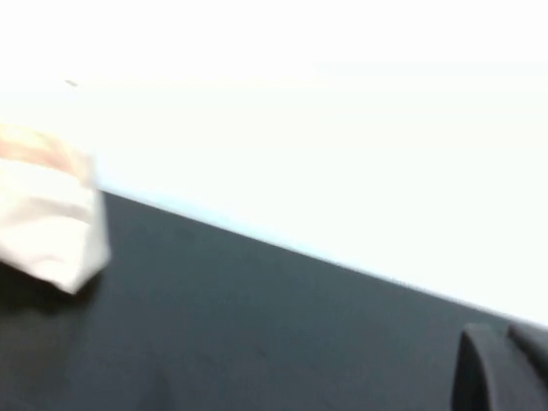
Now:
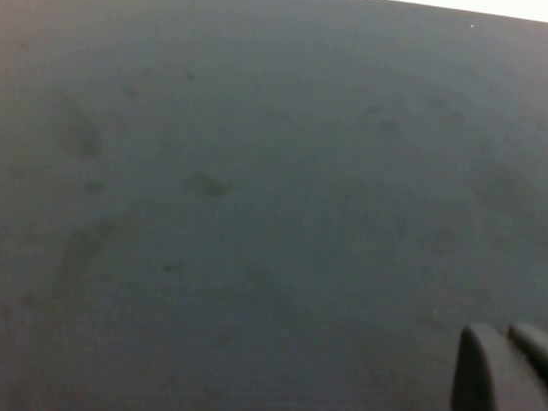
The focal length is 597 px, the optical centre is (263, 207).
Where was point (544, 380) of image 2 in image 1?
on the gripper
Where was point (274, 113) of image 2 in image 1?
[321, 399]
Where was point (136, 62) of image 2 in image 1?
[210, 329]
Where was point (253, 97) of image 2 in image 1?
[304, 379]
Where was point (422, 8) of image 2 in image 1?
[468, 305]
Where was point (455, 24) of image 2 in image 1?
[498, 327]
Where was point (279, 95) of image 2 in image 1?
[328, 380]
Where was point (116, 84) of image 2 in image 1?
[189, 349]
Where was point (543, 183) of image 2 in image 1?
out of view
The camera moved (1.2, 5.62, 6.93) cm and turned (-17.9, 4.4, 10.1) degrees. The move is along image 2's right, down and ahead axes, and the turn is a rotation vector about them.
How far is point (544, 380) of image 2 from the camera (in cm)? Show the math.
Match in image 1: it moves with the camera, so can't triangulate
Estimated depth ≈ 9.4 cm
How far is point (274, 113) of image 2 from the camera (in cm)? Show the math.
Match in image 1: (321, 399)
Lens distortion: small
Without the rotation = (321, 399) rotated by (17.9, -4.4, -10.1) degrees = (288, 198)
Parallax in y = 198 - 113 = 85 px
Pixels from centre = 198 - 207 = -9 px
Depth = (focal length * move down - pixels from centre * move ahead) / parallax = (597 * 5.62 - (-9) * 6.93) / 85 = (3355.14 - (-62.37)) / 85 = 3417.51 / 85 = 40.2 cm
